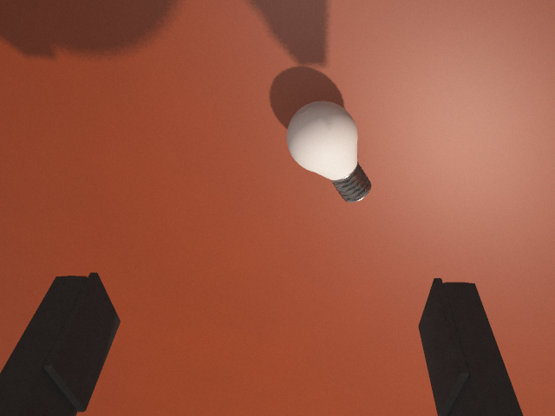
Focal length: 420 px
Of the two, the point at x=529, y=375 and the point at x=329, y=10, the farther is the point at x=529, y=375.
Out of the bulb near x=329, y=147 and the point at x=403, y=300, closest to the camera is the bulb near x=329, y=147.
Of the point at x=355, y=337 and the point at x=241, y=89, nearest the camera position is the point at x=241, y=89.
